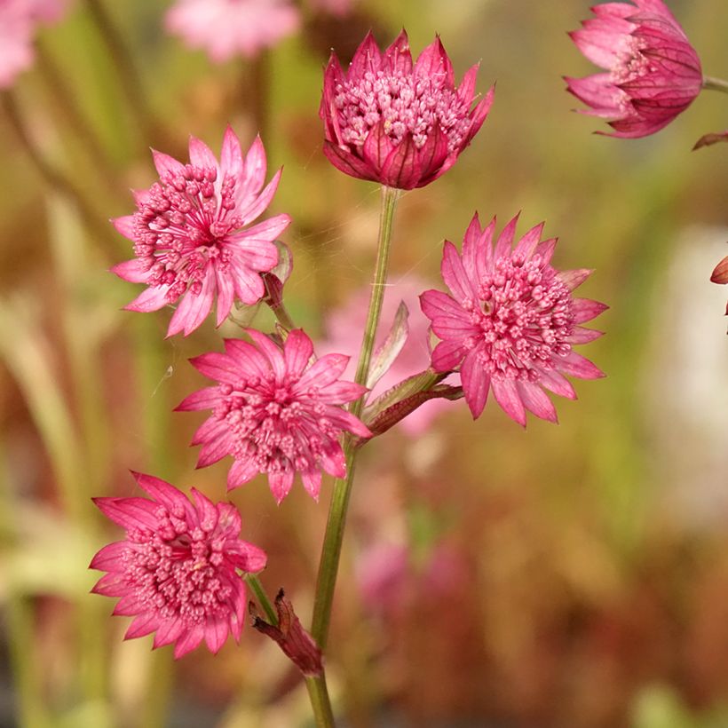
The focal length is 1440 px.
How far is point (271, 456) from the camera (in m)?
0.172
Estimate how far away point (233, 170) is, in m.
0.181
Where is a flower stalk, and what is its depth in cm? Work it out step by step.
Position in the image: (348, 445)
Endpoints: (309, 690), (394, 189)
Span in the image = √((394 - 309)² + (690 - 189)²) = 508 px
True span ≈ 6.3 cm
Depth = focal length · true span / span in the image = 1440 · 6.3 / 508 = 17.9 cm
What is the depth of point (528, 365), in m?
0.181
